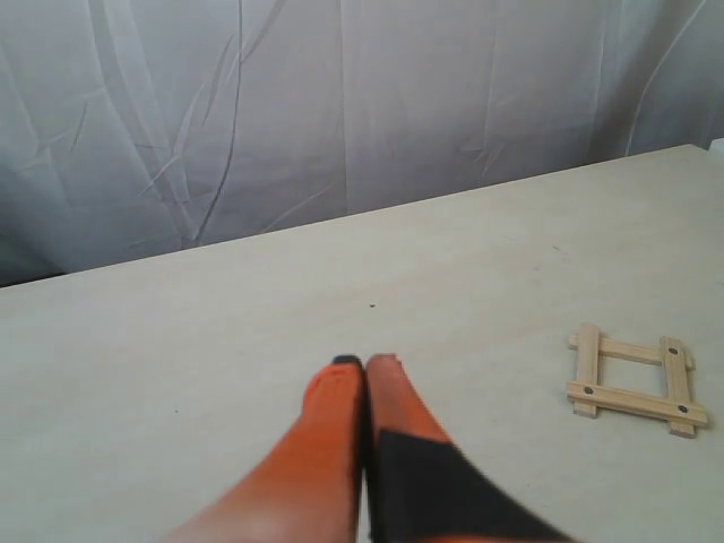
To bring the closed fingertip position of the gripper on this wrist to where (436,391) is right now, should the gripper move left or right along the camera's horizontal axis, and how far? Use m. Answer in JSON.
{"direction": "right", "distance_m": 0.067}

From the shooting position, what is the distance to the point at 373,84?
0.81 metres

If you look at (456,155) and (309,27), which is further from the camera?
(456,155)

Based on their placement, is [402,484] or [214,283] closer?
[402,484]

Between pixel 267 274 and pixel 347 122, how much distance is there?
0.964 feet

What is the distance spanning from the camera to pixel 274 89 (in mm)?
766

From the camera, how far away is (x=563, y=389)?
50.7 cm

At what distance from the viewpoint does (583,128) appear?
3.319 feet

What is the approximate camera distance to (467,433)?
18.29 inches

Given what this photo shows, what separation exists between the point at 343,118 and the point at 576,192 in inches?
14.40

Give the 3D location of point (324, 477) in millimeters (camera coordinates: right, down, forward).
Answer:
(-5, 30, 72)

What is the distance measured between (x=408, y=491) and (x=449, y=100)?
0.85 metres

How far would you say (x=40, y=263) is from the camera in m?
0.82

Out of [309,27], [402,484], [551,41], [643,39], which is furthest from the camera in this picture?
[643,39]

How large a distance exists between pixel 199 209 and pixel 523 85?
551 mm

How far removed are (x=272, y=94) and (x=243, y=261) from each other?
0.810 feet

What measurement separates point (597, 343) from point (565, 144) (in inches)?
22.68

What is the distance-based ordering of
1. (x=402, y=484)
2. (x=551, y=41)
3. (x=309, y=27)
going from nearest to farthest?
(x=402, y=484)
(x=309, y=27)
(x=551, y=41)

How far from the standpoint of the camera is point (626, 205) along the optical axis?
80.5 cm

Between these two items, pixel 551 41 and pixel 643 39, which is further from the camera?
pixel 643 39

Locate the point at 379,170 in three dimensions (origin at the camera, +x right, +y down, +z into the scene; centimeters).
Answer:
(3.2, -12.3, 90.0)

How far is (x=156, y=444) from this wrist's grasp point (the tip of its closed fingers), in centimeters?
39.6

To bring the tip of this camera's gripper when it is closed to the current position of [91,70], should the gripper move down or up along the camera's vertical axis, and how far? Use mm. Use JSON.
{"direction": "up", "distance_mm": 245}

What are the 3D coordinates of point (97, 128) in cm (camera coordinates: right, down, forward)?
(-33.7, -15.2, 72.3)

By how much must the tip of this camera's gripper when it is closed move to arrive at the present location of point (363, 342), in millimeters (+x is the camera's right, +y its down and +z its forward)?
(2, 64, 438)

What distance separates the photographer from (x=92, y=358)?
537mm

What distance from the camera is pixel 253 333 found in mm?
568
